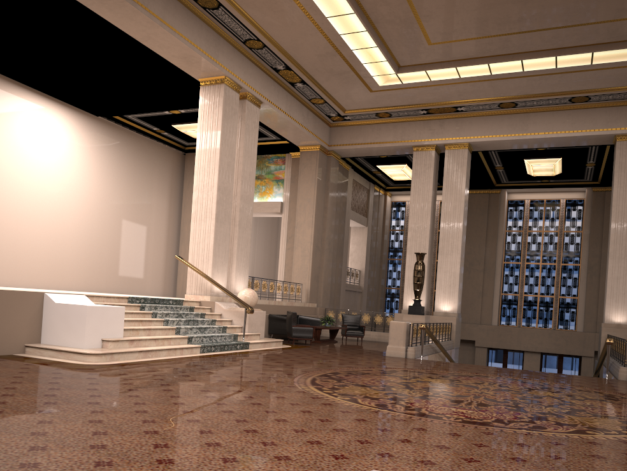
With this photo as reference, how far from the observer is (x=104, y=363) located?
26.2 feet

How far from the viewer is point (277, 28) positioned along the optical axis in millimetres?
13535

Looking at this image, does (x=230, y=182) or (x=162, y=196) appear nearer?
(x=230, y=182)

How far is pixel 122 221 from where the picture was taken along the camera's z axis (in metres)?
18.6

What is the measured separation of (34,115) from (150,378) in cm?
1158

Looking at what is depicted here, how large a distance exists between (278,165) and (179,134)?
358 cm

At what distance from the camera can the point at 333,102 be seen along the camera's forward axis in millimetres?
17744

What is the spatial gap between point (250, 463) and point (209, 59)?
11.3 metres

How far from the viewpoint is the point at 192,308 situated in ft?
41.4

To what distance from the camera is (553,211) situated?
23454mm

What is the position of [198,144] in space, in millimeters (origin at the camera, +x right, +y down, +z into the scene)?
(-2808, -2193, 14055)

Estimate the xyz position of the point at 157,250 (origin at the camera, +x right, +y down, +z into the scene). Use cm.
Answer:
(-560, 54, 2015)

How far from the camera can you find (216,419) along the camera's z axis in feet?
15.6

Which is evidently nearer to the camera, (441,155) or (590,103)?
(590,103)

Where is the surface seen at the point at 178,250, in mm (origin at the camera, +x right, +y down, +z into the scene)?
(-5109, 571, 21246)

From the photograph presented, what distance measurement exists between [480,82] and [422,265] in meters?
5.17

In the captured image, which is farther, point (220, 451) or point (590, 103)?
point (590, 103)

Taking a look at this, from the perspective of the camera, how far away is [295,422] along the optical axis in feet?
15.9

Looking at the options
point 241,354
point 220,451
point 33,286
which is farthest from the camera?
point 33,286

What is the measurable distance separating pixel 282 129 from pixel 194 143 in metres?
4.41

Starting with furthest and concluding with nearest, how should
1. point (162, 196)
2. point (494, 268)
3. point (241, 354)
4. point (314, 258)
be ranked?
point (494, 268) → point (162, 196) → point (314, 258) → point (241, 354)

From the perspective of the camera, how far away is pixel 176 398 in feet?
18.4

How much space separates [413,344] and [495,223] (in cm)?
973
